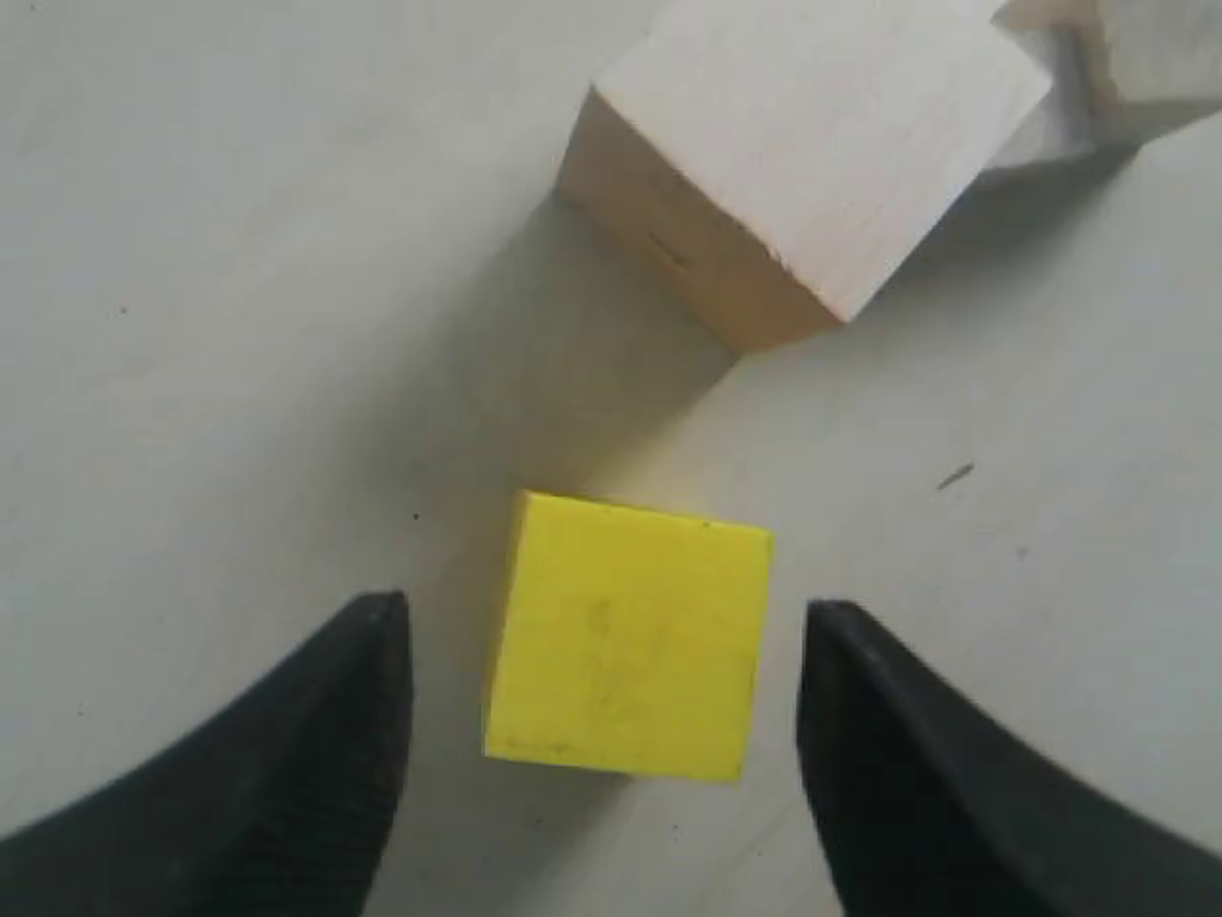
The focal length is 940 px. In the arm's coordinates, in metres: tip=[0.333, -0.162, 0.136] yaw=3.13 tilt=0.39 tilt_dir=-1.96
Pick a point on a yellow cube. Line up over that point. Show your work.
Yellow cube: at (631, 637)
Where the gripper would land: (554, 561)
Gap right in the picture ≈ 0.017 m
Gap up in the picture ≈ -0.017 m
Picture right, in the arm's axes = (cos(yaw), sin(yaw)) = (cos(3.13), sin(3.13)) = (-1.000, 0.012)
Picture up, in the arm's axes = (-sin(yaw), cos(yaw)) = (-0.012, -1.000)
Move = gap right × picture right + gap up × picture up = 0.017 × (-1.000, 0.012) + (-0.017) × (-0.012, -1.000) = (-0.017, 0.017) m
Goal = tip + move = (0.333, -0.162) + (-0.017, 0.017) = (0.316, -0.145) m
Distance to move = √((-0.017)² + 0.017²) = 0.024 m
Lined up to begin with (within 0.02 m)? 0.024 ≥ 0.02, so no
